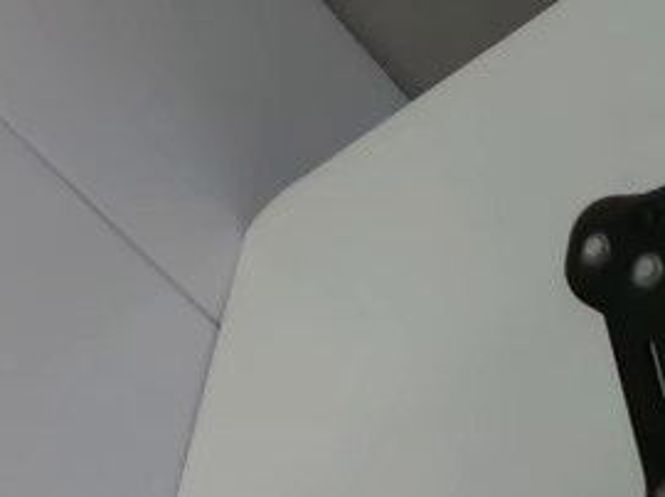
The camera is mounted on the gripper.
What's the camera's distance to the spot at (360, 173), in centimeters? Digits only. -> 72.2
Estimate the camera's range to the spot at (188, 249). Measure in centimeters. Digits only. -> 71.1
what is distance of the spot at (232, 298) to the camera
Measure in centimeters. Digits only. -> 72.5
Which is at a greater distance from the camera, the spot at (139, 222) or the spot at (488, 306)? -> spot at (139, 222)
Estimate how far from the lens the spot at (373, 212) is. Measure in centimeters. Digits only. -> 67.6
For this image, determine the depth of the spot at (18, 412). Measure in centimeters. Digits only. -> 56.9
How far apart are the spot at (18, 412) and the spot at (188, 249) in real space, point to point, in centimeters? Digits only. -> 16.3
